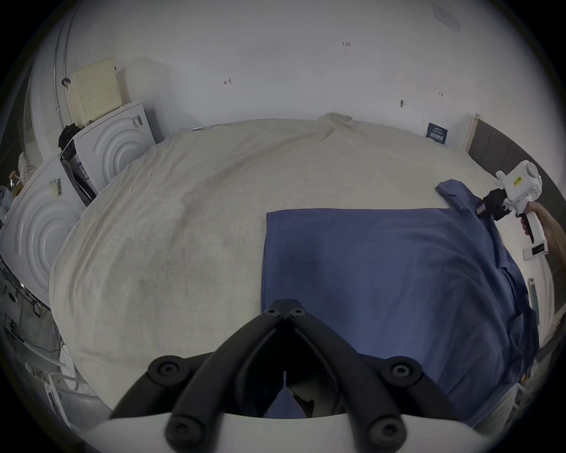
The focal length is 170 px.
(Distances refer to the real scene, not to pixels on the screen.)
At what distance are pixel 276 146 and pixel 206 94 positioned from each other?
77.5cm

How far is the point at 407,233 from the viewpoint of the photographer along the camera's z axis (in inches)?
8.94

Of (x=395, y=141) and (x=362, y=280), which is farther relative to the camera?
(x=395, y=141)

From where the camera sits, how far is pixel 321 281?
0.19 metres

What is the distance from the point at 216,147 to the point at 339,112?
0.68 meters

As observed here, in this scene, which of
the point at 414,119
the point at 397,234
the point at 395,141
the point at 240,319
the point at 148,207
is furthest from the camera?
the point at 414,119

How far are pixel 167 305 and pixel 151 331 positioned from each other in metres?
0.04

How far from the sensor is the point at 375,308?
0.16 metres

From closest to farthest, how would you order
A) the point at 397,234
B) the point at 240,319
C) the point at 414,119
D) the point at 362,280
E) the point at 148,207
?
the point at 240,319 → the point at 362,280 → the point at 397,234 → the point at 148,207 → the point at 414,119

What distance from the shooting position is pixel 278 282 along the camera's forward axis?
0.619ft

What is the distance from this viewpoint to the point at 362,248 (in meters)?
0.21

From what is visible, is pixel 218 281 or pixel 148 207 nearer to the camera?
pixel 218 281

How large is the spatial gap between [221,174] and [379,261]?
35.5 centimetres

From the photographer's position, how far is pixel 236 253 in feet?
0.72

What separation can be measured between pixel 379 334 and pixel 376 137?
0.66 metres

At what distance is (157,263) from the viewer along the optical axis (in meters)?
0.21

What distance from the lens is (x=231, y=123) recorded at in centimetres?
76.5

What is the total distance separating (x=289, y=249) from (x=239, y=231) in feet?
0.26

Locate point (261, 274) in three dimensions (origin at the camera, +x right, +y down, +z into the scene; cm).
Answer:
(-2.7, 5.8, 19.8)

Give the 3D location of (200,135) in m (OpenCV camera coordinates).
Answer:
(-0.397, -0.434, 0.662)

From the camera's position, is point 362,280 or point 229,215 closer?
point 362,280

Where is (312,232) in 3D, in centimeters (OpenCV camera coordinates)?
(4.1, 0.8, 23.5)

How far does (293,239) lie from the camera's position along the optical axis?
22.8 centimetres
